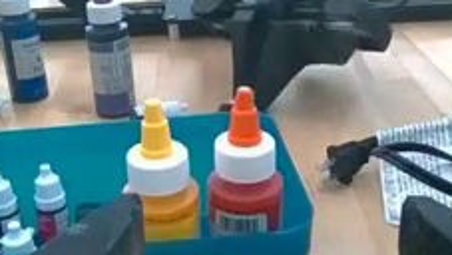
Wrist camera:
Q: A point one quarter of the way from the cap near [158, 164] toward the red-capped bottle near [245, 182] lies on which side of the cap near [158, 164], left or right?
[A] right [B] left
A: [A]
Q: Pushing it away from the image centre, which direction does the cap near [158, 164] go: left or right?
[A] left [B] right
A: [A]
